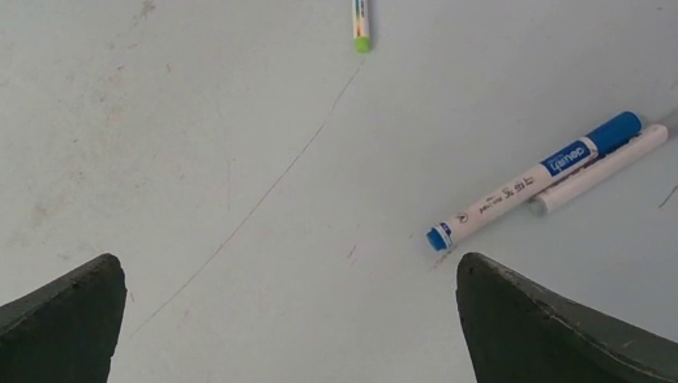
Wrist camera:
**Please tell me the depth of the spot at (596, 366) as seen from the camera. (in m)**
~0.08 m

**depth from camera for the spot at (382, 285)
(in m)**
~0.35 m

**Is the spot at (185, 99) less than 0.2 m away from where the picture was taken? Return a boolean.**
False

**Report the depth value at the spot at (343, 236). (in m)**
~0.36 m

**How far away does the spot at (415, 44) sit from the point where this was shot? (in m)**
~0.39 m

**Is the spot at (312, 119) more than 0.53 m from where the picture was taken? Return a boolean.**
False

